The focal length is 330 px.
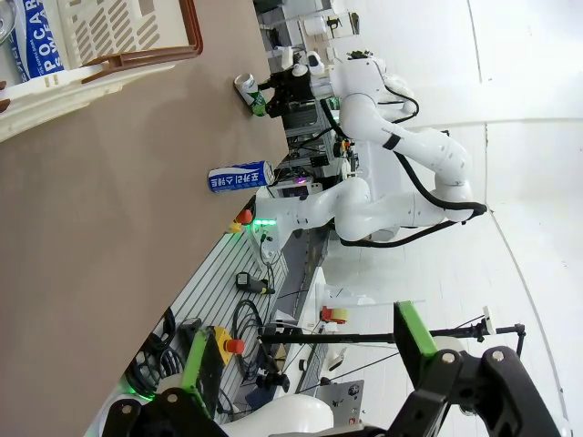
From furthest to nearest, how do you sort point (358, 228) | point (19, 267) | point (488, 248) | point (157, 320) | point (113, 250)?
point (488, 248)
point (358, 228)
point (157, 320)
point (113, 250)
point (19, 267)

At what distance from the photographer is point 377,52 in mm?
3169

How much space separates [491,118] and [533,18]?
4.534 ft

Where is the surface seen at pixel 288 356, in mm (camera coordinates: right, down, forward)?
(13, 485, 1163)

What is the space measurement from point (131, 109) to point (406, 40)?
11.392ft

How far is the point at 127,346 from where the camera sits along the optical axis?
0.449m

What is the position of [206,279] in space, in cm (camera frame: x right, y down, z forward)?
(-21.8, 15.0, 89.1)

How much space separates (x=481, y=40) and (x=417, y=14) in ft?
2.501

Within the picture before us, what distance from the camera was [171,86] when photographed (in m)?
0.602

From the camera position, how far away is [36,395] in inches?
10.68

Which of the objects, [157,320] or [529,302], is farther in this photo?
[529,302]

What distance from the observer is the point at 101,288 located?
41.3cm

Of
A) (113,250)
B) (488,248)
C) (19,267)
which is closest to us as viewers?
(19,267)

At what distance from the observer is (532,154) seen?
10.356ft

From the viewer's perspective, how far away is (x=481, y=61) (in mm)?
2854

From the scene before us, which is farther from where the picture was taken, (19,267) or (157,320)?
(157,320)

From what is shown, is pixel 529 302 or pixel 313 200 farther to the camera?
pixel 529 302

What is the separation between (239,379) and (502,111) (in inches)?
149.92

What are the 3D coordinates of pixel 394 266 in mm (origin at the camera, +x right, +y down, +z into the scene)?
(1090, 403, 3142)

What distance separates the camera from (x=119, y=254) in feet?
1.498

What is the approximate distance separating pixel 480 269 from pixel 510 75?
7.221 ft

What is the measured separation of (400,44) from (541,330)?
10.140ft

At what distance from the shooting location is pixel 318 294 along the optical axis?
5.173 feet
